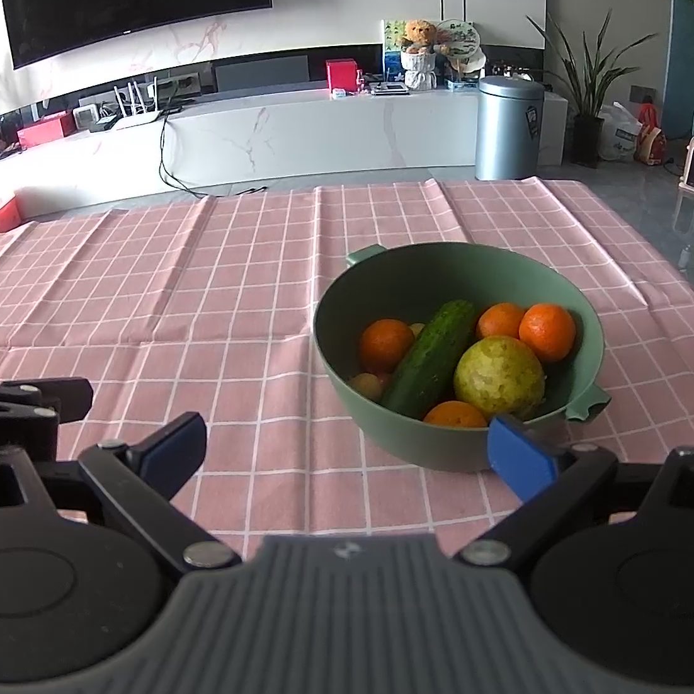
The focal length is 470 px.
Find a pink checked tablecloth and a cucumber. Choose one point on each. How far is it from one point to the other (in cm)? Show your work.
Pink checked tablecloth: pixel (167, 285), depth ≈ 50.5 cm
Cucumber: pixel (429, 361), depth ≈ 32.3 cm
Difference in the image plane ≈ 26.7 cm
Depth difference = 50.5 - 32.3 = 18.2 cm
Straight-line distance = √(difference in the image plane² + depth difference²) = √(26.7² + 18.2²) = 32.3 cm
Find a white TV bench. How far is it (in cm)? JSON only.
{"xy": [293, 134], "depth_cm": 175.8}
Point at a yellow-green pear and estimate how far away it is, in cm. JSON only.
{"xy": [499, 376], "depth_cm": 29.4}
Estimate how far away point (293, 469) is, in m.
0.311
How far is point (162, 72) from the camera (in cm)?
176.7
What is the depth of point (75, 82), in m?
1.721
